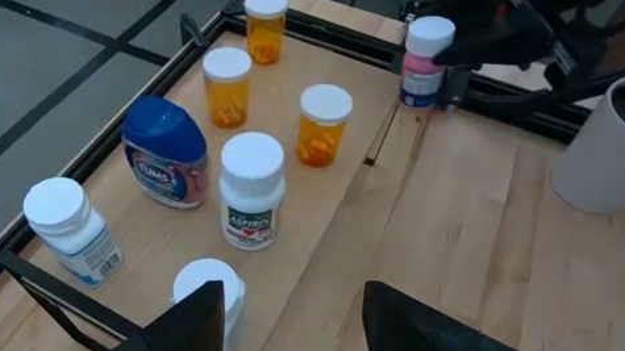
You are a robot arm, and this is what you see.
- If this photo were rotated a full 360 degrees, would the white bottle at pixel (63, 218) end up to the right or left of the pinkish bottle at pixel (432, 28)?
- left
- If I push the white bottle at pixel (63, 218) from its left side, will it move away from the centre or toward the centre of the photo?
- toward the centre
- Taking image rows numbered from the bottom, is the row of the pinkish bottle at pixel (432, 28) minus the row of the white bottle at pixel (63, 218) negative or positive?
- positive
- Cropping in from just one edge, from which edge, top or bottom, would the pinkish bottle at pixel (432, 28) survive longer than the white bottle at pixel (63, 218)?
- bottom
